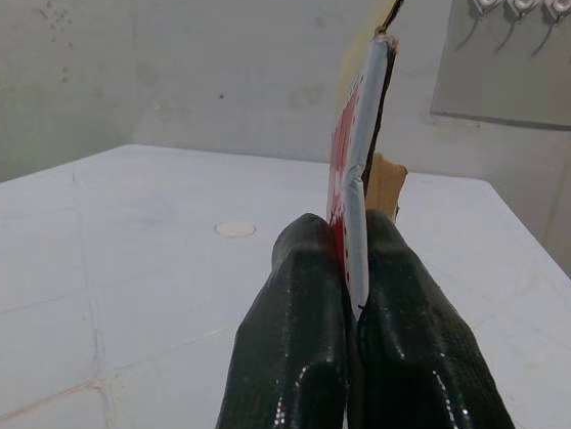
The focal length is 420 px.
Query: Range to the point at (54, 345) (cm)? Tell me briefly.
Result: The camera sees the point at (54, 345) at a depth of 28.9 centimetres.
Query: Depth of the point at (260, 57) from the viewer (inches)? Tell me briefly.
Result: The distance between the lens and the point at (260, 57) is 32.9 inches.
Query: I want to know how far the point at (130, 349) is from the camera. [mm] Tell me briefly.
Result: The distance from the camera to the point at (130, 349) is 290 millimetres.
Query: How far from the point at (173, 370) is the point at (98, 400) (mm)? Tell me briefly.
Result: The 3D distance between the point at (98, 400) and the point at (173, 370) comes to 45 millimetres.
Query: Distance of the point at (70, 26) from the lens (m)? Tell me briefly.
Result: Along the camera's viewing axis, the point at (70, 26) is 0.868 metres out.
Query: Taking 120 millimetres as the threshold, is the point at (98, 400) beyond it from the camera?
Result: Yes
